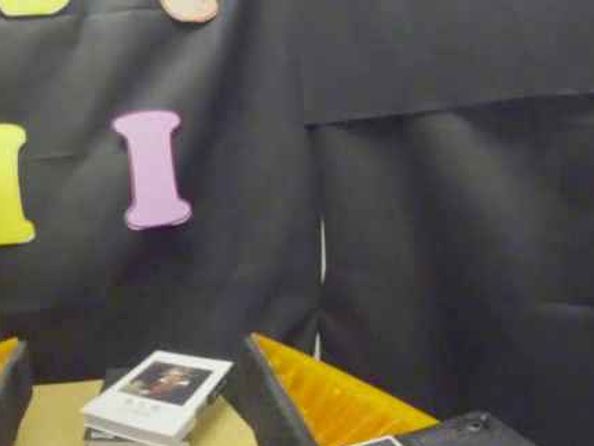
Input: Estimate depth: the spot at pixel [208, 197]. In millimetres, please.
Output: 314mm
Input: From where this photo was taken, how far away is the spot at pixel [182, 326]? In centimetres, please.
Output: 32.2cm
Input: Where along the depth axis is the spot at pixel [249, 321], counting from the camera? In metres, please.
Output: 0.356m
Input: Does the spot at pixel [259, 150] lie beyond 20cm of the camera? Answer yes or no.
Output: yes
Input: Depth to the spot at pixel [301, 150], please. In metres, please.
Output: 0.351m
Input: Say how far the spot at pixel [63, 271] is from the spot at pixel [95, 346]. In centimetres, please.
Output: 7.1cm
